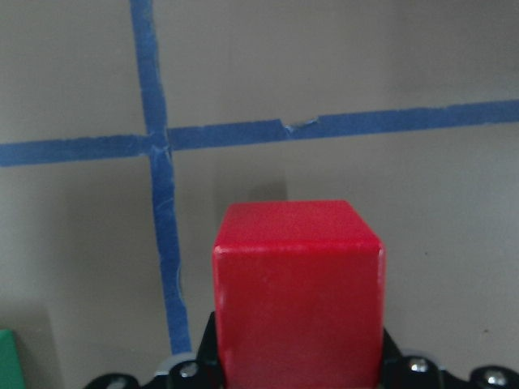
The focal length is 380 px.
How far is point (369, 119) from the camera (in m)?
0.167
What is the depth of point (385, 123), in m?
0.167
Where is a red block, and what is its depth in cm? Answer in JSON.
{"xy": [300, 265], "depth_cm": 11.3}
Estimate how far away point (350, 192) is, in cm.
17.3
